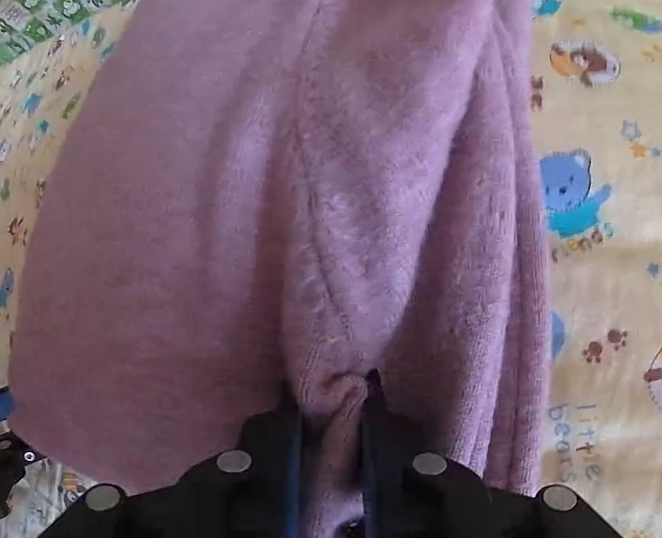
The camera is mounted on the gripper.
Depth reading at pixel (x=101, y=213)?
around 0.172 meters
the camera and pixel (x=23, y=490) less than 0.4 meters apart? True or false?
true
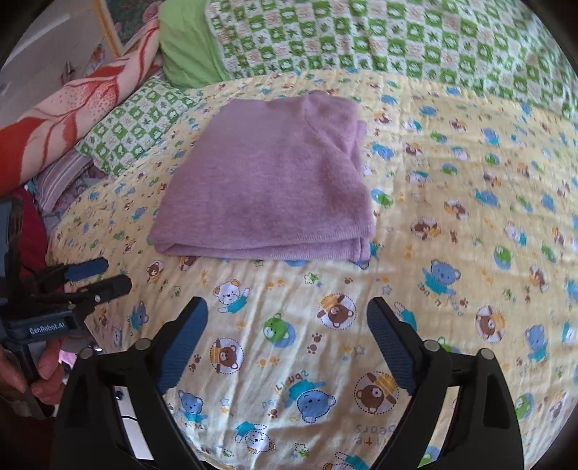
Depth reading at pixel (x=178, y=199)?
around 0.213 meters
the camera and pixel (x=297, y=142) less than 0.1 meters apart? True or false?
false
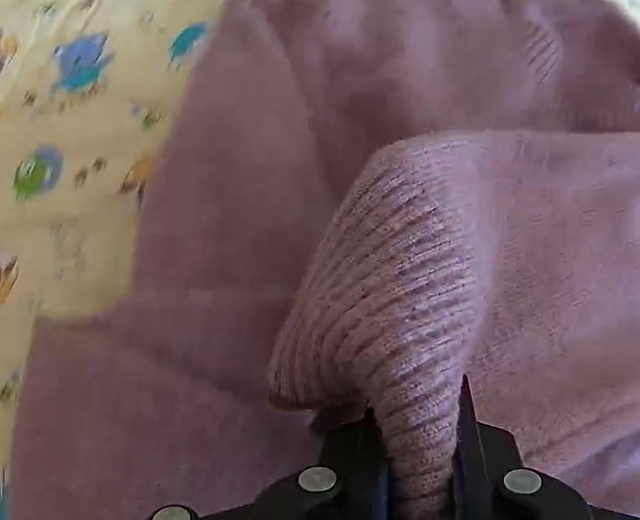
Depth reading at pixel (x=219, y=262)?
around 0.166 meters
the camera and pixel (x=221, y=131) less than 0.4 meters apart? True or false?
true
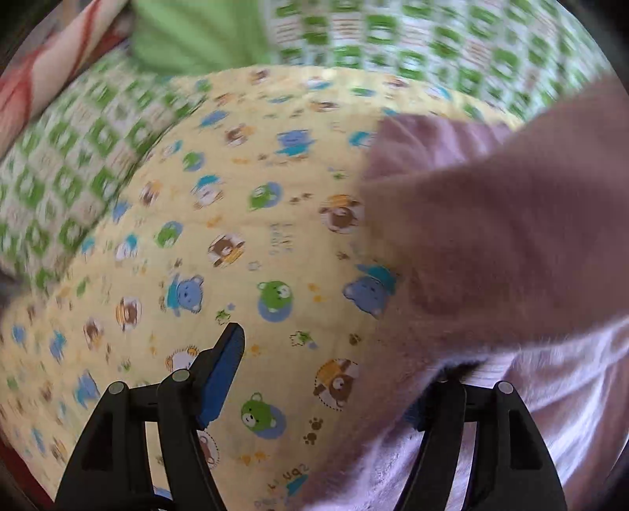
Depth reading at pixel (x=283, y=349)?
around 0.139 meters
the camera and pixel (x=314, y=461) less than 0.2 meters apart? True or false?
true
